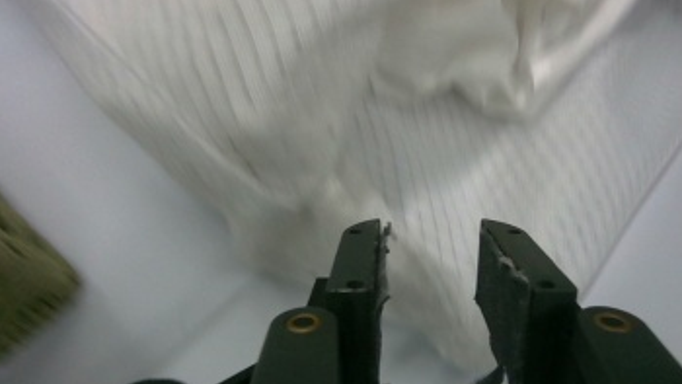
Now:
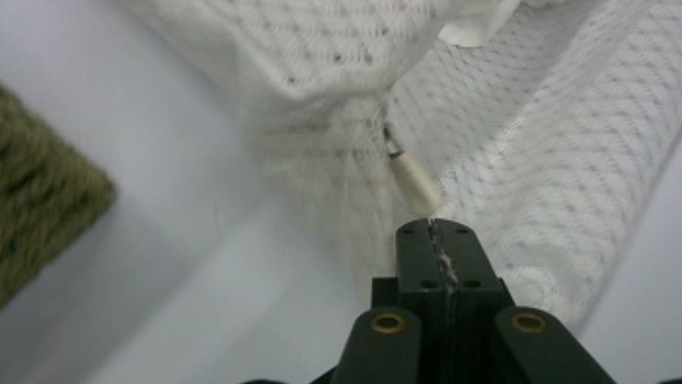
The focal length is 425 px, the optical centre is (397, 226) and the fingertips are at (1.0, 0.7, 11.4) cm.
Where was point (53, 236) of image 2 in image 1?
[6, 330]
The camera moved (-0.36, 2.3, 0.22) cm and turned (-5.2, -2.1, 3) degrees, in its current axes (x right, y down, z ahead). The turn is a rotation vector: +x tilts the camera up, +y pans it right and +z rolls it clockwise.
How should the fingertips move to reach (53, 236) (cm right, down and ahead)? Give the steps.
In image 1: (6, 330)
Lens distortion: small
Without the rotation = (6, 330) rotated by (5.2, 2.1, -3) degrees = (46, 306)
Disparity in y = 306 - 236 = 70 px
Pixels from centre = 306 - 226 = 80 px
Depth = (focal length · move down - pixels from centre · move ahead) / disparity = (425 · 2.3 - 80 · 0.22) / 70 = (977.5 - 17.6) / 70 = 959.9 / 70 = 13.7 cm
Right of the camera = (x - centre x) · depth / focal length = (53 - 397) · 13.7 / 425 = -11.1 cm
Down from the camera = (y - centre y) · depth / focal length = (236 - 226) · 13.7 / 425 = 0.3 cm
Offset = (right, down, depth) - fingertips = (-11.1, 0.3, 13.7) - (1.0, 0.7, 11.4) = (-12.1, -0.4, 2.3) cm
Is that point where the fingertips would close? no
